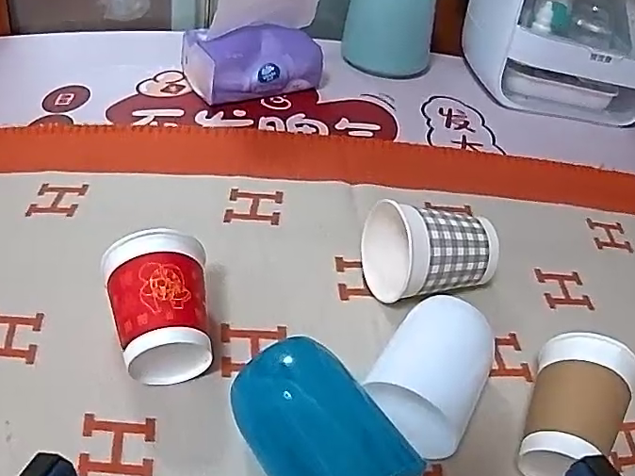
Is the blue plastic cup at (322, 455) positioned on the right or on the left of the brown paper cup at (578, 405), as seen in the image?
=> left
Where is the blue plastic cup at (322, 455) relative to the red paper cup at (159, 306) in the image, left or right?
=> right
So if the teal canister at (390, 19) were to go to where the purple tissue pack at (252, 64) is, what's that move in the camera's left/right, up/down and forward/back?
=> 15.9 cm to the left, then 8.3 cm down, then 4.8 cm back
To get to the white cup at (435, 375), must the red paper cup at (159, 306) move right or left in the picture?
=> right
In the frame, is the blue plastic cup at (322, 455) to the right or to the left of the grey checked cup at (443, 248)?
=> left
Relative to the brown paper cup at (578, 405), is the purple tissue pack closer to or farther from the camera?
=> farther
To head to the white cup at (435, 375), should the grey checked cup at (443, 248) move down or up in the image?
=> down
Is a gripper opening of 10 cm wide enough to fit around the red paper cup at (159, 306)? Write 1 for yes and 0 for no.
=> 1
